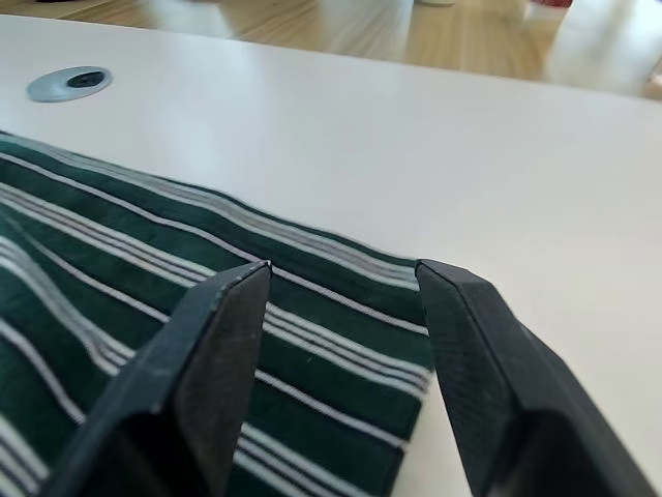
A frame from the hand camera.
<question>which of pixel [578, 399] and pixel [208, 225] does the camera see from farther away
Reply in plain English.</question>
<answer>Pixel [208, 225] is the farther one.</answer>
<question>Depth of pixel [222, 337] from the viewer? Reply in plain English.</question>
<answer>Maybe 6.7 cm.</answer>
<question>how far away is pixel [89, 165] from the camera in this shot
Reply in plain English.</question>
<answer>Maybe 18.5 cm.</answer>
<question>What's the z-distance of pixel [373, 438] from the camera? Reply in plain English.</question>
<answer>It's roughly 10.4 cm from the lens.</answer>
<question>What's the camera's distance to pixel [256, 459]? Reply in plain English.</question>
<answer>The camera is 10.0 cm from pixel [256, 459].</answer>
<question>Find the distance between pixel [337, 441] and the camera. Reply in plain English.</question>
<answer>Close to 10.3 cm.</answer>
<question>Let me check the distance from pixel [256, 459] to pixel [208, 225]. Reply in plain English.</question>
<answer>Around 10.9 cm.</answer>
